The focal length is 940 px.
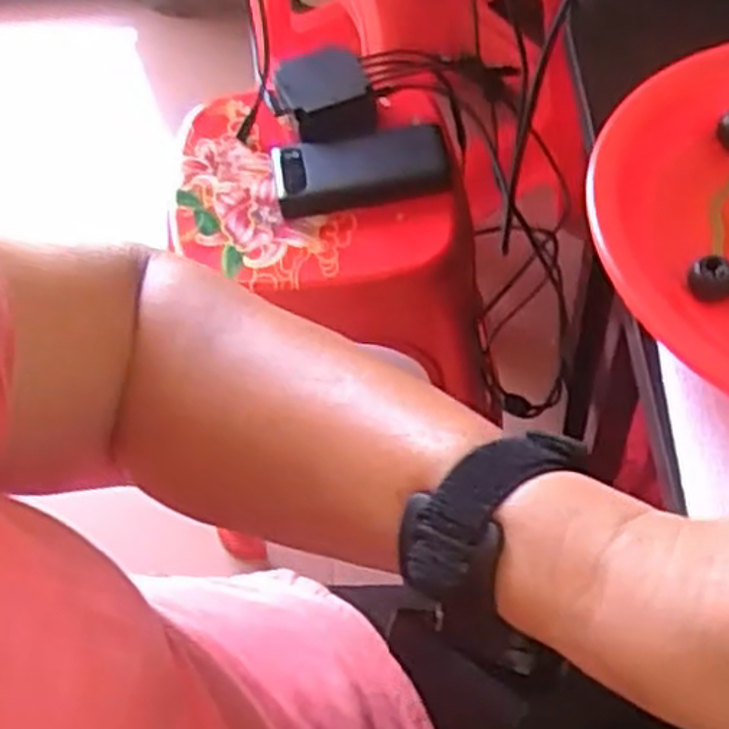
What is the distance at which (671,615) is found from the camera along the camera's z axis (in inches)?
9.08

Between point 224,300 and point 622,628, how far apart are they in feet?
0.61

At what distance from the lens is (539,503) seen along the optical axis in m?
0.26

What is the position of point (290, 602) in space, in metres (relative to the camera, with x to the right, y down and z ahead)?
(-0.036, 0.121, 0.484)

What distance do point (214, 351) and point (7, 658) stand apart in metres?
0.13

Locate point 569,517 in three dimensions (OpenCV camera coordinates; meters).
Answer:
(0.057, 0.042, 0.257)

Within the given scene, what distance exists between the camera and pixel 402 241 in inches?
32.23

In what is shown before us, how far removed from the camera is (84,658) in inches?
9.79

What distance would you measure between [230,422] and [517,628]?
0.12m

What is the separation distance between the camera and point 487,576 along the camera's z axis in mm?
263

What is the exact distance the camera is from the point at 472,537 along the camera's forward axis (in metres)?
0.26

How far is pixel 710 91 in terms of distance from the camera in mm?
410

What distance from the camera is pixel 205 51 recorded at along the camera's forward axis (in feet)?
5.62

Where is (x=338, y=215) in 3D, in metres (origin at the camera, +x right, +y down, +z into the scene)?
(-0.020, -0.130, 0.827)

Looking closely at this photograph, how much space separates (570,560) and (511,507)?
2.3 cm

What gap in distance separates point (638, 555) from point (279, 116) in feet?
2.30

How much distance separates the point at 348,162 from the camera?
2.760 feet
